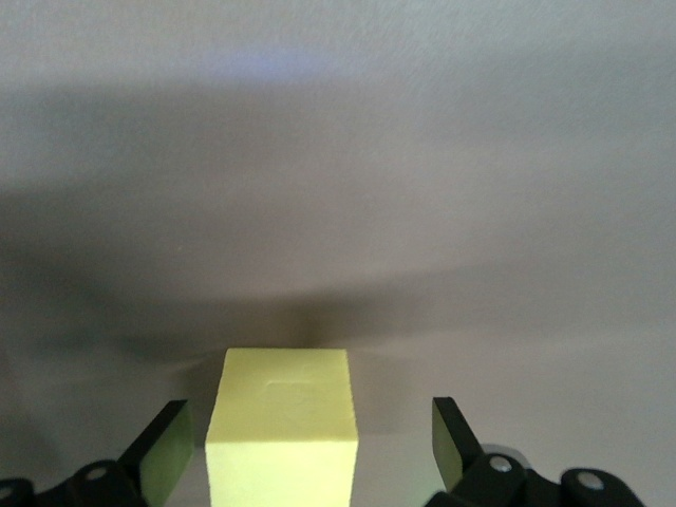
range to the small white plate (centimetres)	Can't see any small white plate.
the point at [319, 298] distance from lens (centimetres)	21
